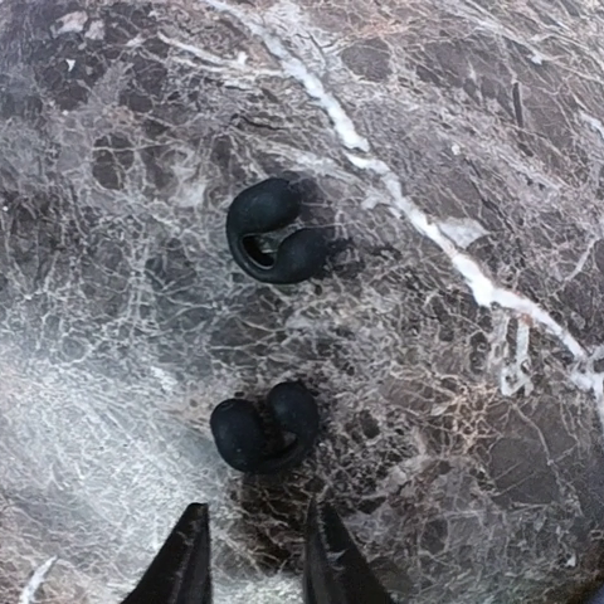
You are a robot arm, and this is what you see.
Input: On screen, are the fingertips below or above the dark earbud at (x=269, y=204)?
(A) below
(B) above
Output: A
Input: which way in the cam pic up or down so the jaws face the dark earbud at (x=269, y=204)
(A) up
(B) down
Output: A
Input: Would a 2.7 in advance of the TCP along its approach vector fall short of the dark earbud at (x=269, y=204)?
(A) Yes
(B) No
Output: B
